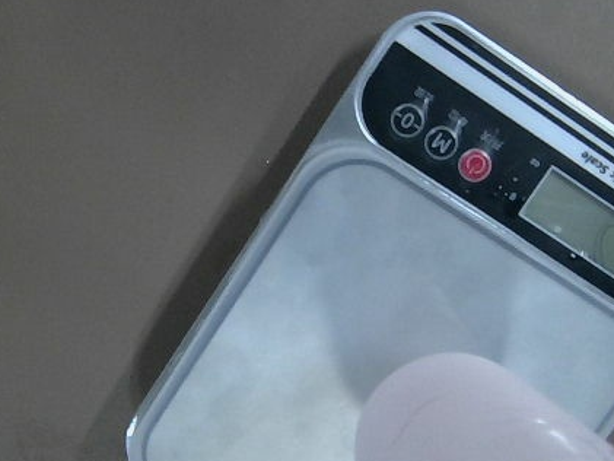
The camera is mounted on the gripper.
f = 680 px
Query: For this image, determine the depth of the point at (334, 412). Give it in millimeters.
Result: 235 mm.
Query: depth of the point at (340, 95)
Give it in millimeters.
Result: 254 mm.
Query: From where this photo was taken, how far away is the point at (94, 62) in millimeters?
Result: 250 mm.
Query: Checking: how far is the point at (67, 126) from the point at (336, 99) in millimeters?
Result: 101 mm.
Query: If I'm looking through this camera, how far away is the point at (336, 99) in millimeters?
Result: 254 mm.
